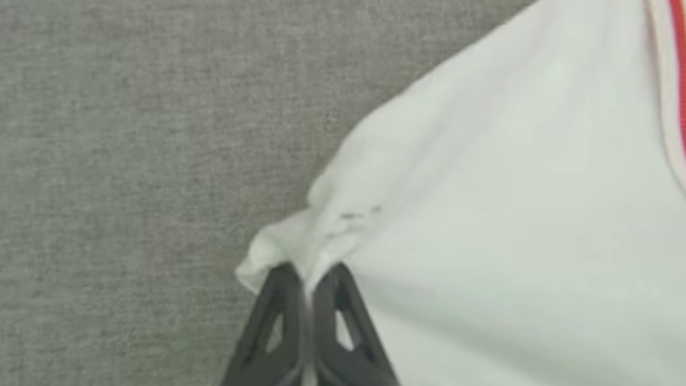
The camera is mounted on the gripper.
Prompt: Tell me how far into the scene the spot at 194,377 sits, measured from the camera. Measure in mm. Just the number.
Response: 126

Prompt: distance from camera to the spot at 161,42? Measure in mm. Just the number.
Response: 143

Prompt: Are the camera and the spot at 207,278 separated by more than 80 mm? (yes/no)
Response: Yes.

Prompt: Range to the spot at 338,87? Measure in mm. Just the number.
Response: 145

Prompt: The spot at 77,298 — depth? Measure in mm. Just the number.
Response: 127

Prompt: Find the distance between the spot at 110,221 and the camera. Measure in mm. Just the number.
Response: 132

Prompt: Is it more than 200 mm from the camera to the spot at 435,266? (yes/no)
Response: No.

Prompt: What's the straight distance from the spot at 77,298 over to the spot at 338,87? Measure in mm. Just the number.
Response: 81

